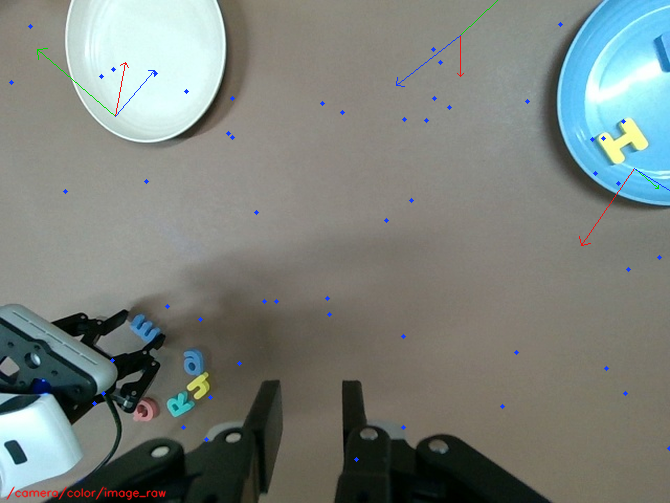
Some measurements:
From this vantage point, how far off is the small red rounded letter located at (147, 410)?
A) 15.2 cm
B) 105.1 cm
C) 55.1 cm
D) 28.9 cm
C
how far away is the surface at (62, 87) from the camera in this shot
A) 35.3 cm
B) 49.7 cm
B
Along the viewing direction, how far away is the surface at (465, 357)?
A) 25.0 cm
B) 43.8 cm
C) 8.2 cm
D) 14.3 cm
B
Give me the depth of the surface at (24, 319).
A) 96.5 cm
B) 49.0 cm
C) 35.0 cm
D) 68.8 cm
C
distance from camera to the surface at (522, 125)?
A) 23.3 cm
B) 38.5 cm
B
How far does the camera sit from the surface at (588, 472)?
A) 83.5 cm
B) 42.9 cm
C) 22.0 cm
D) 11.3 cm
B
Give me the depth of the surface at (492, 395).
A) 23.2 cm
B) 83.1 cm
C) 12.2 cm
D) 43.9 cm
D
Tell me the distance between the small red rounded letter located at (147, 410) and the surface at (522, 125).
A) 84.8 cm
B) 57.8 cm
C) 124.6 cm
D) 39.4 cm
B
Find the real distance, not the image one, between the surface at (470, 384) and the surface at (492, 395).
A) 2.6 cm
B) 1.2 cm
A
